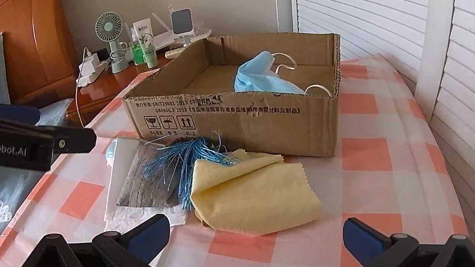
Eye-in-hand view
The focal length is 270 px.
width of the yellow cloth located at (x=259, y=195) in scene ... 4.2 inches
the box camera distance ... 10.8 inches
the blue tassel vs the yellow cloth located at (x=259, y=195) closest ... the yellow cloth
